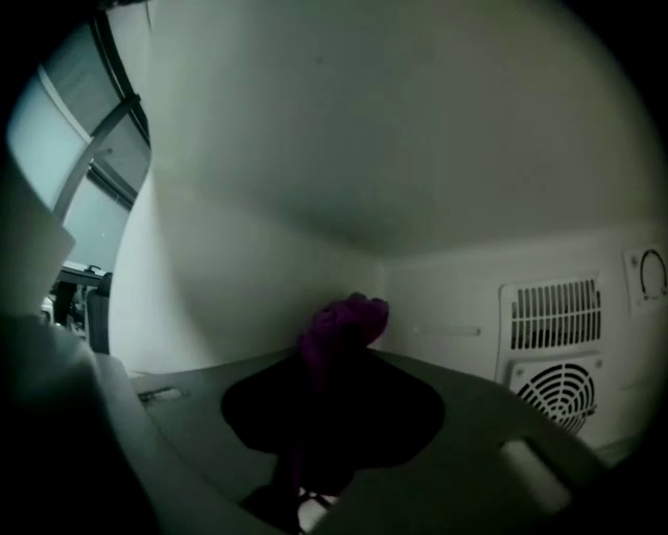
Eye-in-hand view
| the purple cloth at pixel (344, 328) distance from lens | 9 cm. |
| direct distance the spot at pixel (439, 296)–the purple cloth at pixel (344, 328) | 9 cm. |
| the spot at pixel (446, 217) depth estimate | 8 cm. |
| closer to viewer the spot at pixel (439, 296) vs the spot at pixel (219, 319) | The spot at pixel (219, 319). |
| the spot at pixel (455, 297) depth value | 11 cm. |
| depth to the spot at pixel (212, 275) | 7 cm. |
